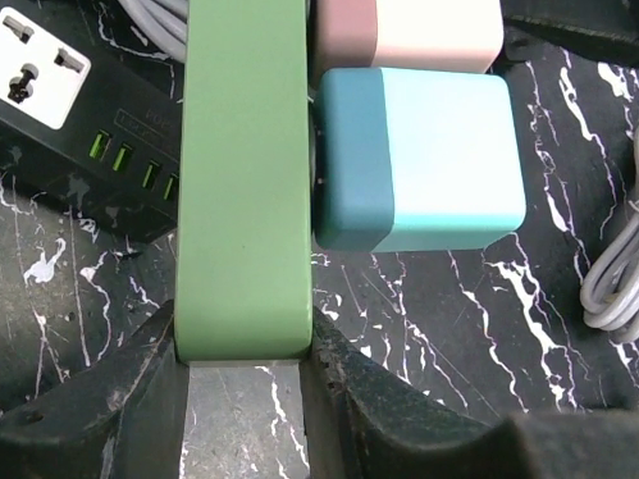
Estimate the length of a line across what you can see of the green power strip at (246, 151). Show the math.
Actual span ≈ 2.9 cm
Edges: (181, 151), (310, 151)
Span in pixels = 310 − 181 = 129 px
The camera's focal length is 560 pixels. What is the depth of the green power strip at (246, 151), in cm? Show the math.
Depth = focal length × actual span ÷ span in pixels = 560 × 2.9 ÷ 129 = 12.6 cm
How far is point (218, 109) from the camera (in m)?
0.12
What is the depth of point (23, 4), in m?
0.19
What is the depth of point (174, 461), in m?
0.12
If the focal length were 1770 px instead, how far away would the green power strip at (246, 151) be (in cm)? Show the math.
Depth = focal length × actual span ÷ span in pixels = 1770 × 2.9 ÷ 129 = 39.8 cm
